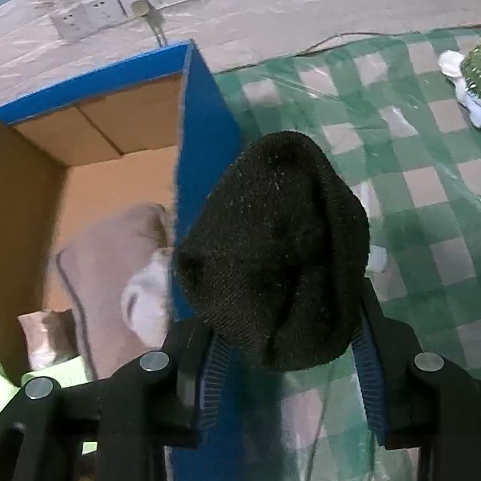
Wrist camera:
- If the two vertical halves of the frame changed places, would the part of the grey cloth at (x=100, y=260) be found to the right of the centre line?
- yes
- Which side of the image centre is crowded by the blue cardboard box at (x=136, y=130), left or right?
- left
